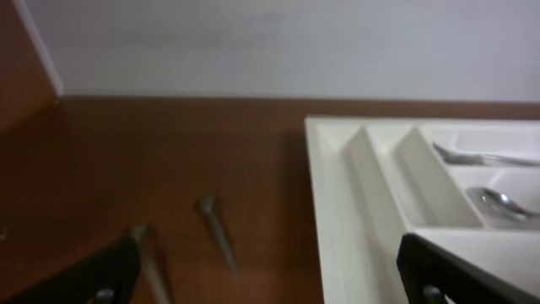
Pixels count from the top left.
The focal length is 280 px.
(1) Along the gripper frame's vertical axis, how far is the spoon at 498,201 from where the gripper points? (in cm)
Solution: down 14.0 centimetres
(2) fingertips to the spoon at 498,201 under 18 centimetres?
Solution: no
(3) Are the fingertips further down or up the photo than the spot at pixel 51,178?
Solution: down
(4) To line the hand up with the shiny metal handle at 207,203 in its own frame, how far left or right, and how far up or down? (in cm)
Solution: left 8.3 centimetres, then down 14.4 centimetres
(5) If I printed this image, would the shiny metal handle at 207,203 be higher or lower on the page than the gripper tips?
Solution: higher
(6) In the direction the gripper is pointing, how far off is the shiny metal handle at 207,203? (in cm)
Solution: 22.1 centimetres
